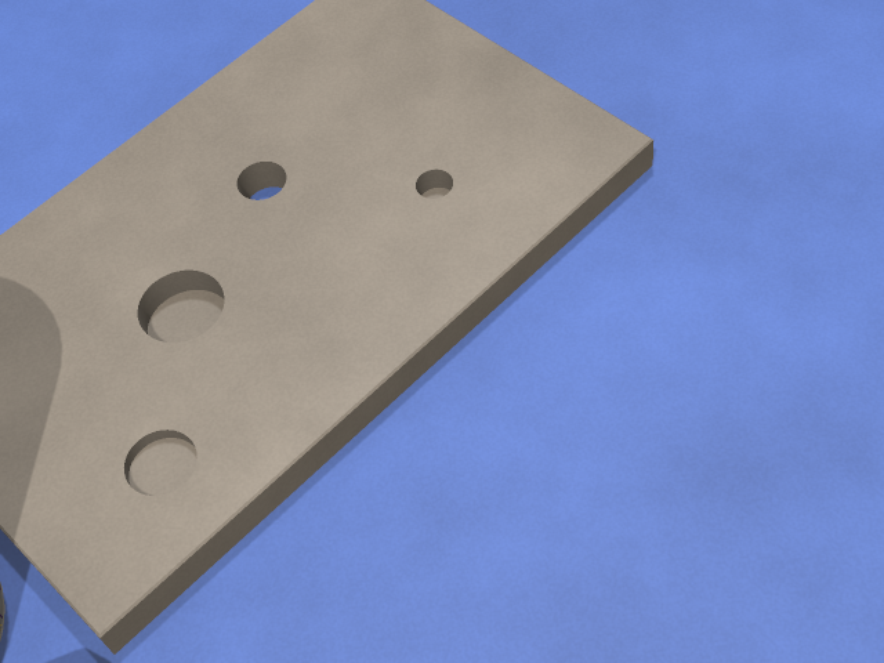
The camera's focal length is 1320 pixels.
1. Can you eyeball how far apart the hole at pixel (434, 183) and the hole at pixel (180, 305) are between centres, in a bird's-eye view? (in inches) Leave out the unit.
3
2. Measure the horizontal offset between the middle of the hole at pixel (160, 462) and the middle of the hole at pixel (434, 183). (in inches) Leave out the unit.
4
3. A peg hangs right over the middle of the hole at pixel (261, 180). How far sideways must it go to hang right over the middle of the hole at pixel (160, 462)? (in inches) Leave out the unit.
3
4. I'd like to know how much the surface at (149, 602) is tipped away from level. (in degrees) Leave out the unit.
89
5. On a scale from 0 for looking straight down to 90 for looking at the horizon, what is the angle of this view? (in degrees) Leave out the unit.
34
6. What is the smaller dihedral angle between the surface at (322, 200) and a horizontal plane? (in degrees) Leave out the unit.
0
